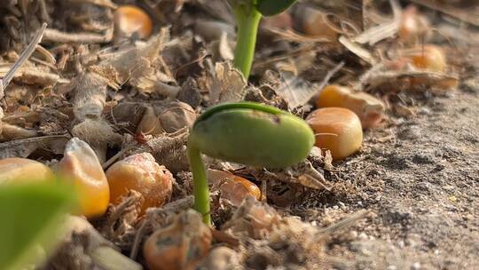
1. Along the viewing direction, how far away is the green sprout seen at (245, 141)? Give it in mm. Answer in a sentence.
Its depth is about 160 millimetres.
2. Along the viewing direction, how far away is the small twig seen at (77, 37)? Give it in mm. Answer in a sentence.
Its depth is about 237 millimetres.
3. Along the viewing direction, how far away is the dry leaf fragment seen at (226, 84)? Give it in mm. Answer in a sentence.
Its depth is about 212 millimetres.
